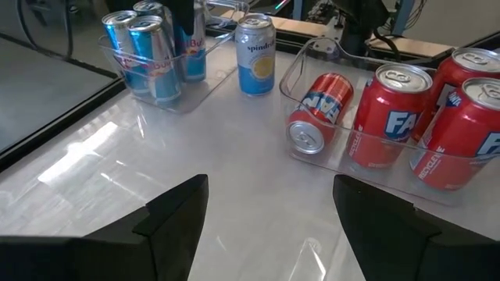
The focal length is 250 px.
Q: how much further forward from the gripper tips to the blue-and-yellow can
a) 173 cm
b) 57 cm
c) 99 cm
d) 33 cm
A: d) 33 cm
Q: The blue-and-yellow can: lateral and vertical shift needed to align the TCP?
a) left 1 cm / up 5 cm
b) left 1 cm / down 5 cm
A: a) left 1 cm / up 5 cm
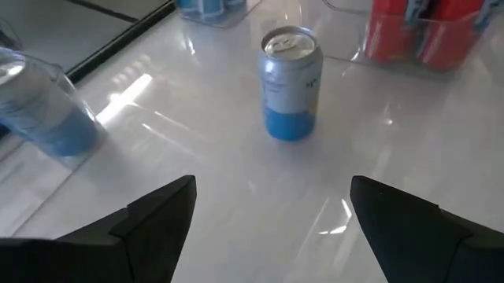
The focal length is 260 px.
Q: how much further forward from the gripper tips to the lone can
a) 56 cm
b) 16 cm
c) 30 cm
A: b) 16 cm
